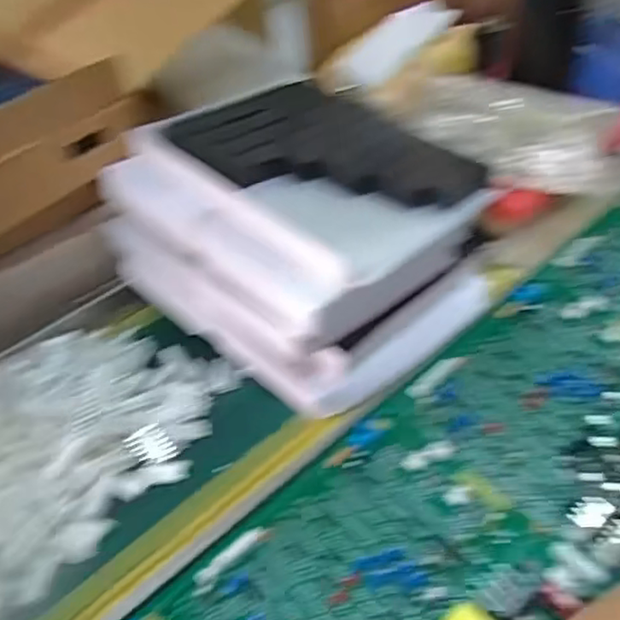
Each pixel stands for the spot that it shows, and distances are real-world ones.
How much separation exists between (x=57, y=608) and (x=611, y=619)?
27.9 cm

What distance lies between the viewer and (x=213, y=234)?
40.2 centimetres

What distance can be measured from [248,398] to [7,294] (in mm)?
190

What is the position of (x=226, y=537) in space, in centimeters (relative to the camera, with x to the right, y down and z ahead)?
(-4.9, 13.5, 37.9)

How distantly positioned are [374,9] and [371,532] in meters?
0.489

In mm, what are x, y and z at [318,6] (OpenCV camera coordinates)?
(8, -283, 603)

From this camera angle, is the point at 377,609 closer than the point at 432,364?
Yes

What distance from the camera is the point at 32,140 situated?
416 mm

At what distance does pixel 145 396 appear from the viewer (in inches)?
16.90

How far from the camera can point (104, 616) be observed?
349 millimetres

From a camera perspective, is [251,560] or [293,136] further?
[293,136]

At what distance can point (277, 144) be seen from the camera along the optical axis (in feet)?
1.492

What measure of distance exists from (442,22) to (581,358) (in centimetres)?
36.0

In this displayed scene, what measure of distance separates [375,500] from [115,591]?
15.5 cm

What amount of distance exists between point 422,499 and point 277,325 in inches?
5.42

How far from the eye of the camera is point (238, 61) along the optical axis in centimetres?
54.9

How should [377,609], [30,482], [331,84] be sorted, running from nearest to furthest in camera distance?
1. [377,609]
2. [30,482]
3. [331,84]

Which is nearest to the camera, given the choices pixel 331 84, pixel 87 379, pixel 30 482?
pixel 30 482

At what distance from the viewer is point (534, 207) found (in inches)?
20.78

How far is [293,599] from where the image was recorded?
35.0 centimetres

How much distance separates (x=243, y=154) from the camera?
1.445 ft

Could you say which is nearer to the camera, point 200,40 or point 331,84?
point 200,40

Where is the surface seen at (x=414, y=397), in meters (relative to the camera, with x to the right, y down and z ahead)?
(0.072, 0.060, 0.431)
